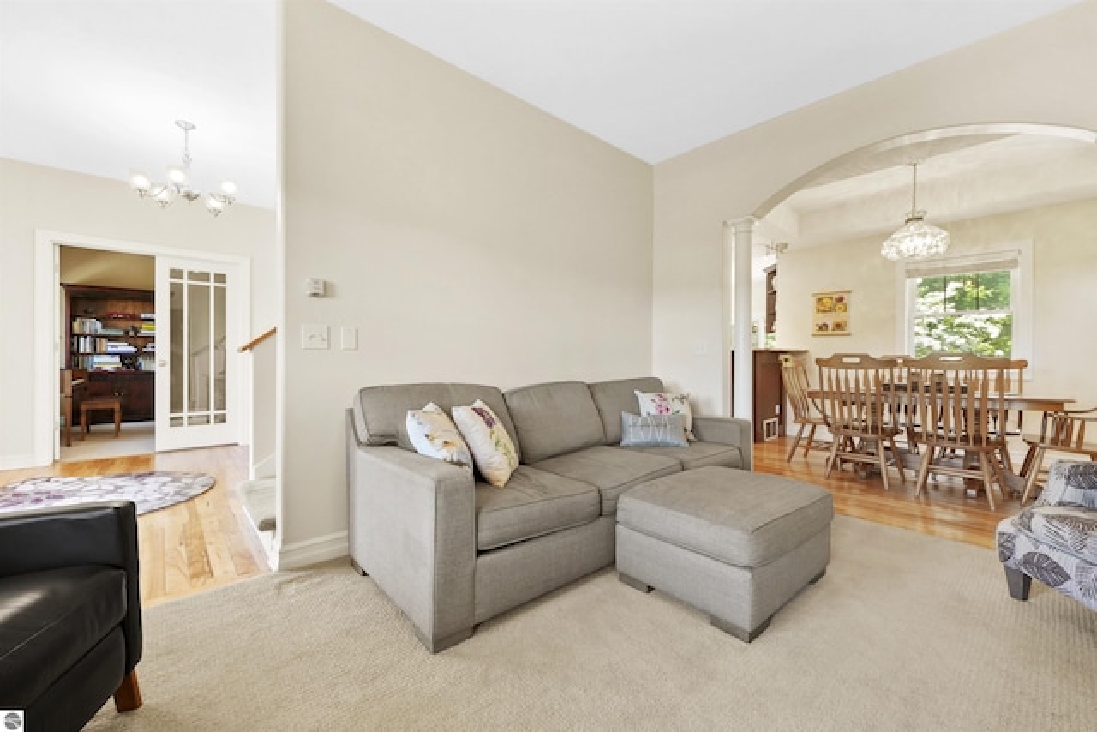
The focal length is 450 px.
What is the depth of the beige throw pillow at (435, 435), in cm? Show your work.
Opposite edges: (429, 402), (468, 468)
Actual span ≈ 32.4 cm
Apparent span = √((468 - 429)² + (468 - 402)²) = 77 px
Distance from the camera = focal length × actual span / apparent span = 450 × 32.4 / 77 = 189.4 cm
